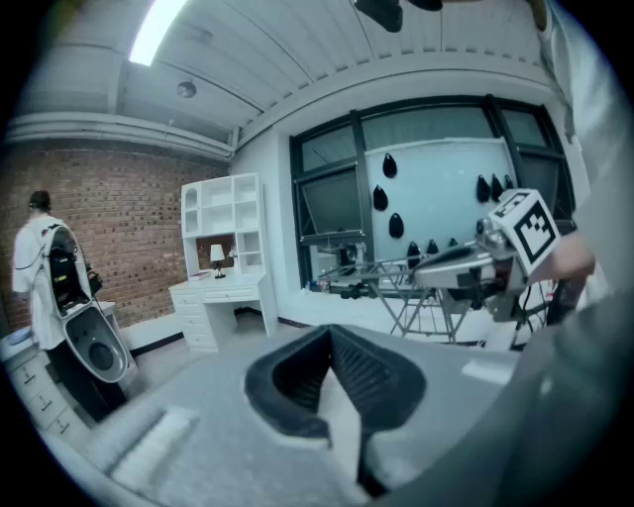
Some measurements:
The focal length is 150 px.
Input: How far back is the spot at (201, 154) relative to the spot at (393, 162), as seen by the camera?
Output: about 0.26 meters
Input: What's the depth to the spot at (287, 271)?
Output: about 1.71 meters
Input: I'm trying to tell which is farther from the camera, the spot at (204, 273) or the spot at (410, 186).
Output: the spot at (204, 273)
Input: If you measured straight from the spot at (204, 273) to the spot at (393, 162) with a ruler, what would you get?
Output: about 2.45 meters
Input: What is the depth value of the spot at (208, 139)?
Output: about 1.32 meters
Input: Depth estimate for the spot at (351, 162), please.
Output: about 1.44 meters
